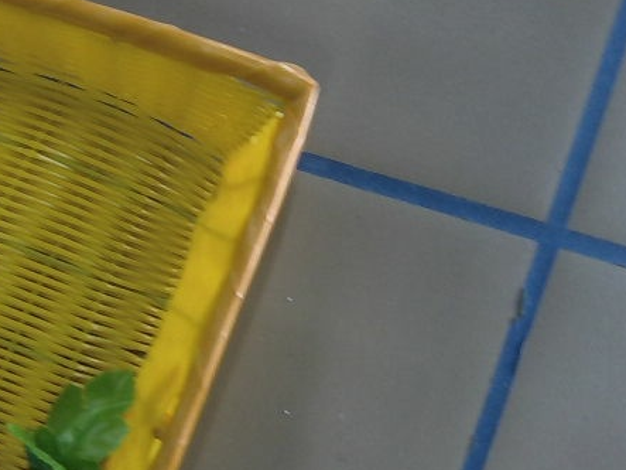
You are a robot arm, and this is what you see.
farther from camera: point (331,12) than point (167,398)? Write 1 for yes and 0 for no.
1

Camera distance of point (369,222)? [cm] Roughly is fine. Tell me briefly.
33 cm.

Say the depth of point (64,290). [cm] Roughly is fine. Tell me briefly.
33 cm or so.

How far does the camera sit from point (318,205)? [cm] Roughly is fine. Tell me briefly.
Somewhere near 33 cm.

How far back from the lens is point (91,47)? [cm] Roughly is fine. Tell me briefly.
Around 29 cm.

Not the pixel distance, the real one: how far is point (331,12) from point (369,222)? [cm] Roughly is fine. Tell me briefly.
Close to 11 cm.

Point (435,452) — depth? [cm] Roughly is fine. Answer in a sentence.
It's 33 cm away.

